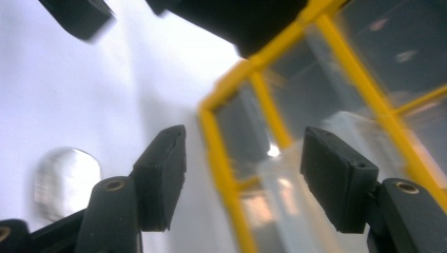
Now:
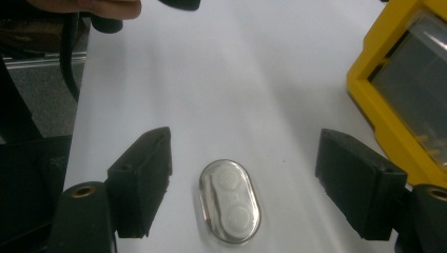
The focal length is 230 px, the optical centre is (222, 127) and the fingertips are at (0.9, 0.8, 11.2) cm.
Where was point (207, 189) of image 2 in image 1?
[49, 174]
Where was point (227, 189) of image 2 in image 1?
[70, 176]
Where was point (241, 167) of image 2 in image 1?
[93, 159]
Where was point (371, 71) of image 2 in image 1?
[216, 106]
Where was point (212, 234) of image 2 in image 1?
[41, 215]
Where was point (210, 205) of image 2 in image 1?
[48, 188]
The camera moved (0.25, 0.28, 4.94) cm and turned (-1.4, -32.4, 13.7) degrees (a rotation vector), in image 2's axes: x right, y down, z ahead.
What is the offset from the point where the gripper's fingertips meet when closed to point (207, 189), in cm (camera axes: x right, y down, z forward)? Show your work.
Same point in image 1: (49, 174)
Lens distortion: small
Corrected for the turn = (49, 174) rotated by (1.4, 32.4, -13.7) degrees = (215, 178)
Shift in y = 178 - 189 = -11 px
Pixels from centre = 178 - 127 = 51 px
Depth = (focal length * move down - pixels from centre * move ahead) / shift = (230 * 0.28 - 51 * 4.94) / (-11) = (64.4 - 251.94) / (-11) = -187.54 / (-11) = 17.0 cm
Right of the camera = (x - centre x) * depth / focal length = (207 - 222) * 17.0 / 230 = -1.1 cm
Down from the camera = (y - centre y) * depth / focal length = (189 - 127) * 17.0 / 230 = 4.6 cm
From the fingertips = (right, down, depth) - fingertips = (-1.1, 4.6, 17.0) - (0.9, 0.8, 11.2) = (-2.0, 3.8, 5.8) cm
If I closed now, would that point be between the fingertips? no
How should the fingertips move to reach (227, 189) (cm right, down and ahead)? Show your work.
Same point in image 1: (70, 176)
Lens distortion: small
Corrected for the turn = (70, 176) rotated by (1.4, 32.4, -13.7) degrees = (229, 178)
Shift in y = 178 - 189 = -11 px
Pixels from centre = 178 - 127 = 51 px
Depth = (focal length * move down - pixels from centre * move ahead) / shift = (230 * 0.28 - 51 * 4.94) / (-11) = (64.4 - 251.94) / (-11) = -187.54 / (-11) = 17.0 cm
Right of the camera = (x - centre x) * depth / focal length = (227 - 222) * 17.0 / 230 = 0.4 cm
Down from the camera = (y - centre y) * depth / focal length = (189 - 127) * 17.0 / 230 = 4.6 cm
From the fingertips = (right, down, depth) - fingertips = (0.4, 4.6, 17.0) - (0.9, 0.8, 11.2) = (-0.5, 3.8, 5.8) cm
If I closed now, would that point be between the fingertips? no
